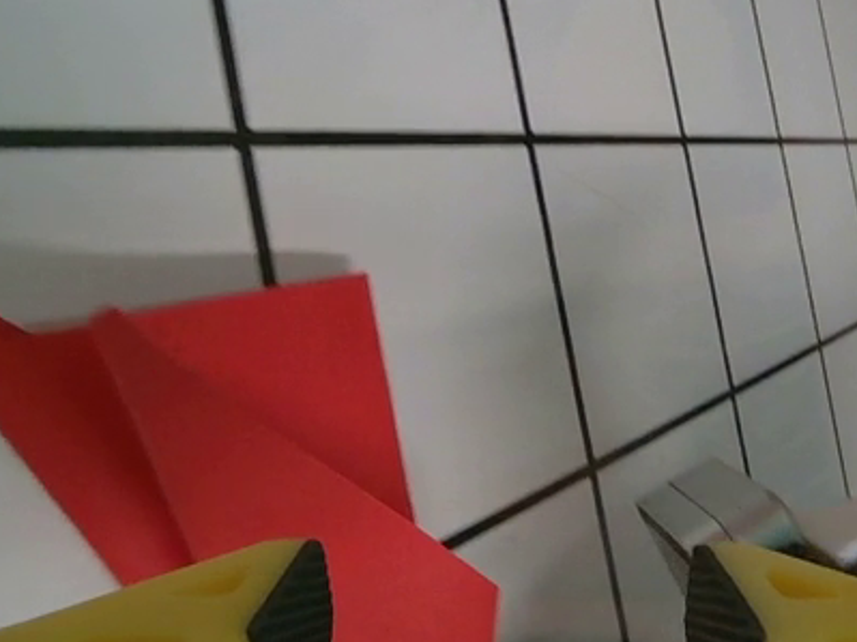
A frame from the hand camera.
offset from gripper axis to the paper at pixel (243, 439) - left by 5.0 cm, then down by 2.7 cm
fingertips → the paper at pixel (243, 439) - 8.3 cm
